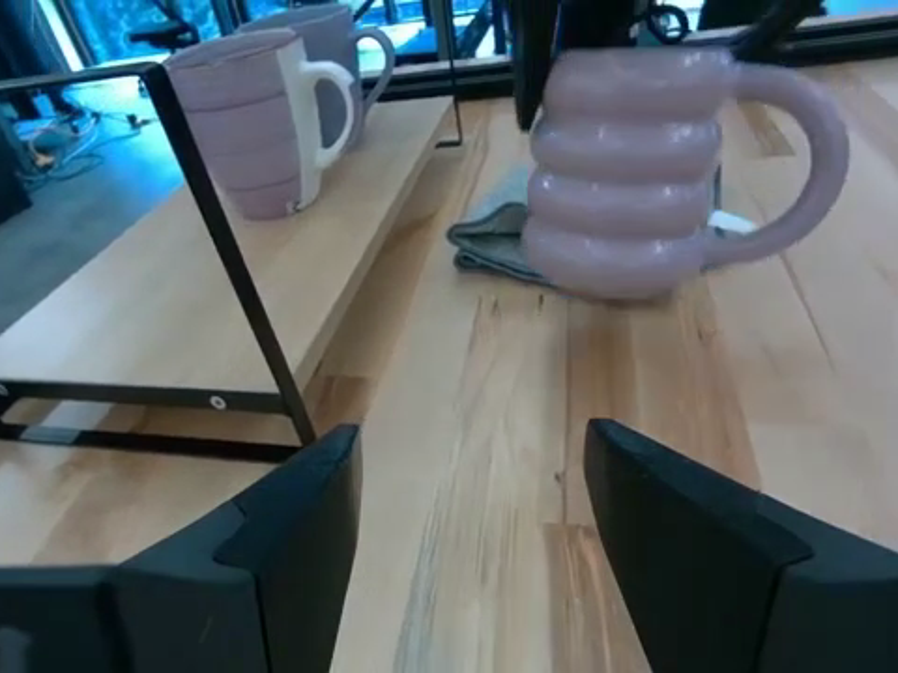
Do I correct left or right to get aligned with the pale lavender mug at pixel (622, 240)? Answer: right
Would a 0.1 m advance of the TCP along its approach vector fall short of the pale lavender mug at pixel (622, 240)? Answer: yes
